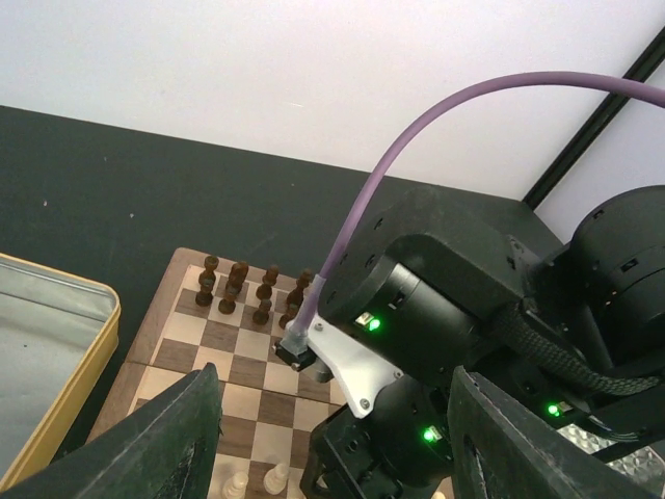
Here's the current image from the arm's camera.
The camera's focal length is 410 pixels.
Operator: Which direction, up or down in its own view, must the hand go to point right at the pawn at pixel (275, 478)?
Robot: down
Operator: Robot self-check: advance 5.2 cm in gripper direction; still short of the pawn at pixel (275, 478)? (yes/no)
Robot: Yes.
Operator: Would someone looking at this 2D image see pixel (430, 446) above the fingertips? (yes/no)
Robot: No.
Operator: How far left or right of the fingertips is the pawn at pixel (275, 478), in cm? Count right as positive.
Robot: -4.5
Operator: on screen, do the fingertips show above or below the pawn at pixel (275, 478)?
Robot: Above.
